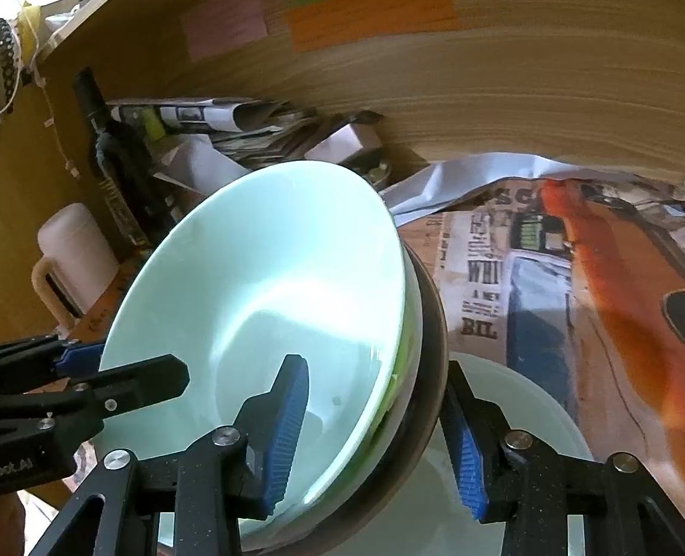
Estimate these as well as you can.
The depth of the spot at pixel column 334, row 357 is 14.3 centimetres.
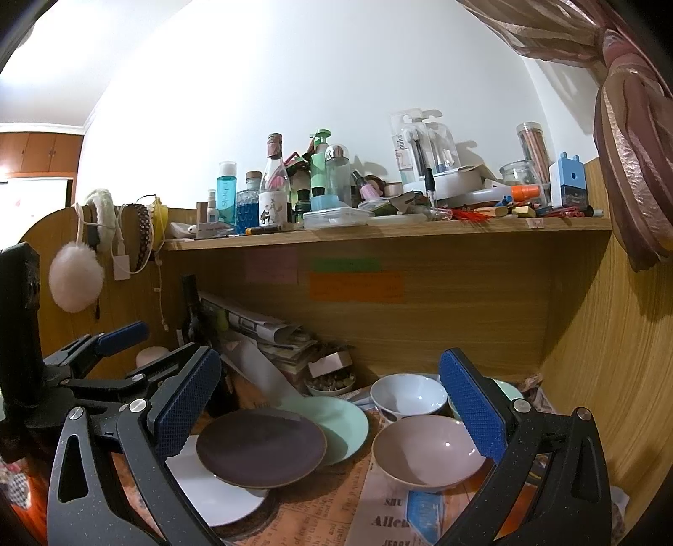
The depth of the spot at pixel column 412, row 333 is 50.1 centimetres.
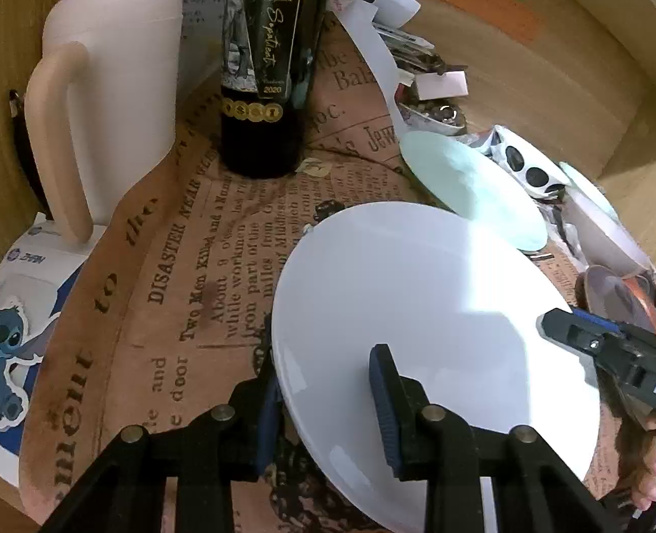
The depth of the spot at pixel column 588, row 251 is 26.0 centimetres.
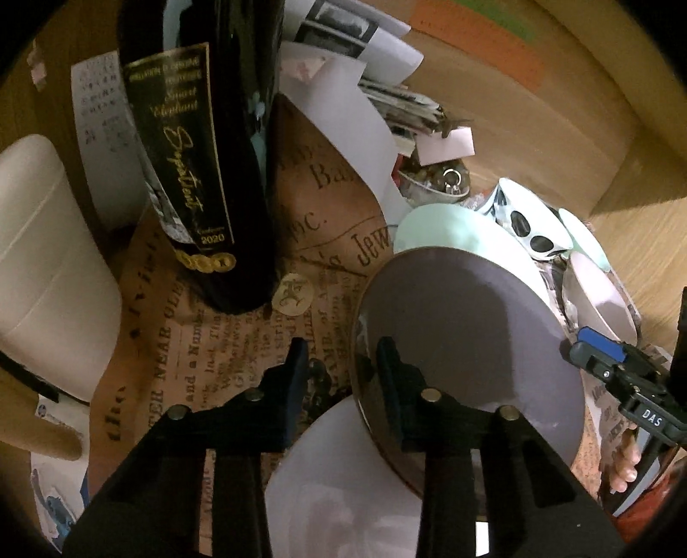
The depth of the spot at pixel column 199, row 333 is 16.0 centimetres.
